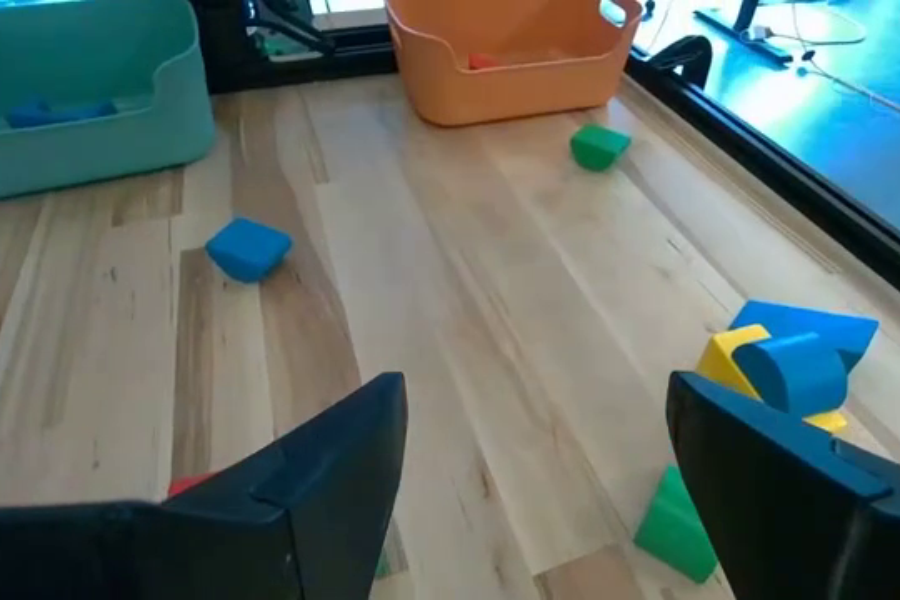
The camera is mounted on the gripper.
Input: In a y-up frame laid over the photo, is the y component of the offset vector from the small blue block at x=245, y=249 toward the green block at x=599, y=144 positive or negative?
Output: positive
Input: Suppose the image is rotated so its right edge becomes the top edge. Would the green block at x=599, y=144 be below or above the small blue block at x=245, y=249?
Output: above
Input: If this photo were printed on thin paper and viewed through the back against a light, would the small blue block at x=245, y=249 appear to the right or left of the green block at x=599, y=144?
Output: right
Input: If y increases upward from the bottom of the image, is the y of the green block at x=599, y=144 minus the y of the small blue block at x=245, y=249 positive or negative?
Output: positive
